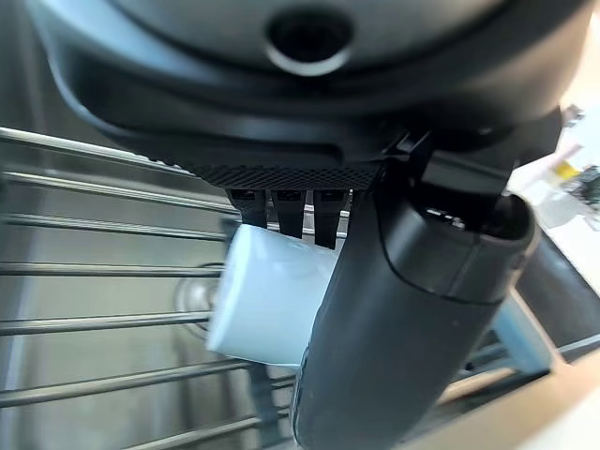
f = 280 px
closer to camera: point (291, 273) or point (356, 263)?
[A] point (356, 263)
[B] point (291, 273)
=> A
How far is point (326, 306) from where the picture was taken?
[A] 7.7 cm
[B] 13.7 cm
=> A
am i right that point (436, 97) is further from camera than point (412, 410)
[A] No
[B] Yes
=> A
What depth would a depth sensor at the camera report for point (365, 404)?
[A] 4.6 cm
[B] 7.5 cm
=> B
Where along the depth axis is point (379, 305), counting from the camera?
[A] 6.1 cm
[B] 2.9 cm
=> A
